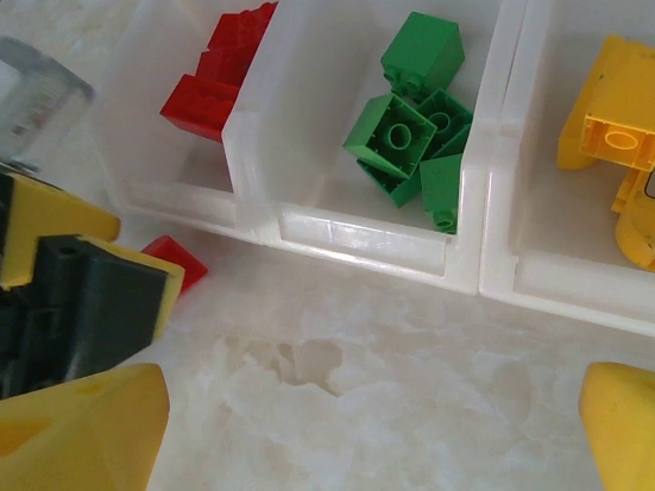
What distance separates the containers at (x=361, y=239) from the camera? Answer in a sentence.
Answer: Its depth is about 22.8 cm.
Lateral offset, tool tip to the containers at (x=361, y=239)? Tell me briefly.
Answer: Approximately 0.5 cm left.
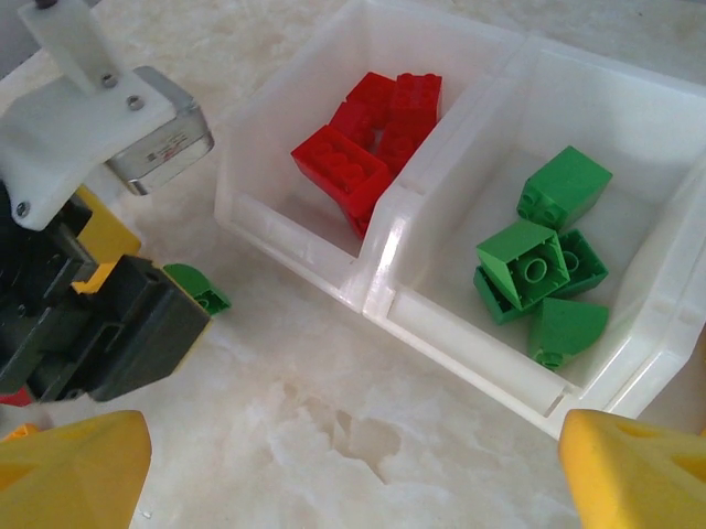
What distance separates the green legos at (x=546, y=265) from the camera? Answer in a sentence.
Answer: Its depth is about 22.4 cm.
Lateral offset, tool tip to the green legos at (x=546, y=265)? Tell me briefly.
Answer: Approximately 10.0 cm right.
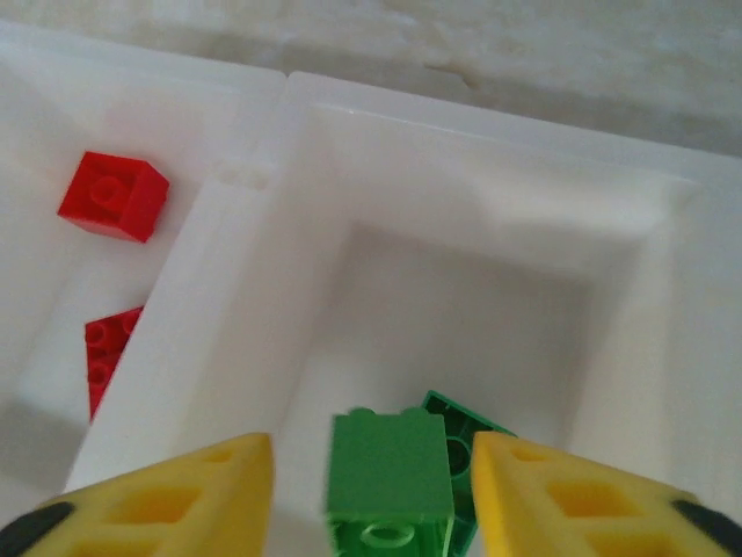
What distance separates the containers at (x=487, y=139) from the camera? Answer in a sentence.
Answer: Its depth is about 11.7 cm.
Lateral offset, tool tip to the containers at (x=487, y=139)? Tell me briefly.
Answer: Approximately 2.9 cm right.
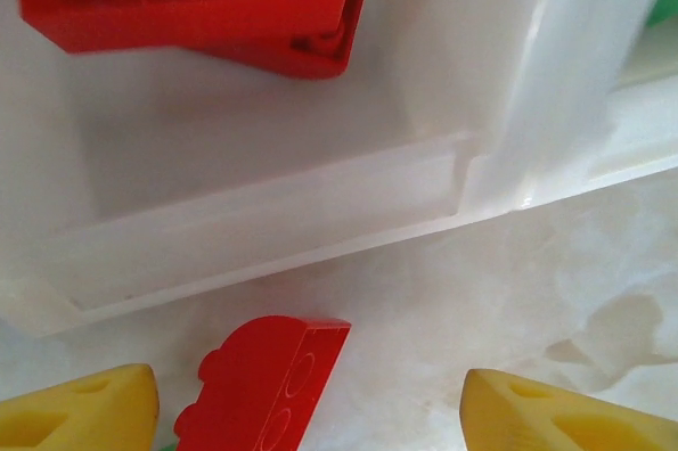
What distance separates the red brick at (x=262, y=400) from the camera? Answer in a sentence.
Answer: Its depth is about 10.4 cm.
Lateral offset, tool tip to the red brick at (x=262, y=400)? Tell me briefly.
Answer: Approximately 1.1 cm left.
